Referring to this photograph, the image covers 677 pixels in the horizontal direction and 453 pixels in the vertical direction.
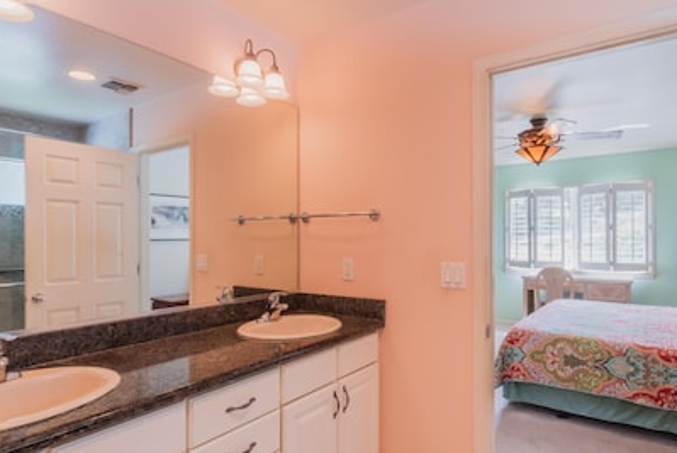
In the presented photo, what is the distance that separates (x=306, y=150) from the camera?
2344 millimetres

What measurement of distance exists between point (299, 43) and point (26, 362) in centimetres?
196

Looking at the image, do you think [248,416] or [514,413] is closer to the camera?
[248,416]

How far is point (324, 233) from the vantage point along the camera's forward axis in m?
2.26

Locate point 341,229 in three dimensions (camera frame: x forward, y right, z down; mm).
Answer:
(2202, 20, 23)

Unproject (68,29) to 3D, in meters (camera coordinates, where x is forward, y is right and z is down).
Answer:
(1.49, -0.94, -0.69)

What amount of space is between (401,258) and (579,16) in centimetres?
120

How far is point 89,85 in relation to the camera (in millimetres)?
1593

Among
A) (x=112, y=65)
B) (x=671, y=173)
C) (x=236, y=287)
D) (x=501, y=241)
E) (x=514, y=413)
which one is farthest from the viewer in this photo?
(x=501, y=241)

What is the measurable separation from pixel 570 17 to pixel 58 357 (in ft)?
7.28

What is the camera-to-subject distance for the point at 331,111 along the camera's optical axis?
88.6 inches

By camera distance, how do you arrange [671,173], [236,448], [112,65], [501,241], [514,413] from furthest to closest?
[501,241]
[671,173]
[514,413]
[112,65]
[236,448]

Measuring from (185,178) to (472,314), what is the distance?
1.43 m

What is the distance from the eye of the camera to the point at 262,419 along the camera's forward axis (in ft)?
4.59

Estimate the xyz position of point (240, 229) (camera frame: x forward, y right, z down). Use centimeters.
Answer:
(222, -52, 2)

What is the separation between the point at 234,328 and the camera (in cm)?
194

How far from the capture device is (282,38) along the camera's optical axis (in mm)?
2303

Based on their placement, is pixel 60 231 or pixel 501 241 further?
pixel 501 241

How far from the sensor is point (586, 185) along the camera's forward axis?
5.61 m

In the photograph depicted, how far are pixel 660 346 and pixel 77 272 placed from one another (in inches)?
130

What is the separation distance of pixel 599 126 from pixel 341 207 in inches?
132

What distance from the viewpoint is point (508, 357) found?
3087 millimetres

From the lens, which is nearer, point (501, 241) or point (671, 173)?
point (671, 173)
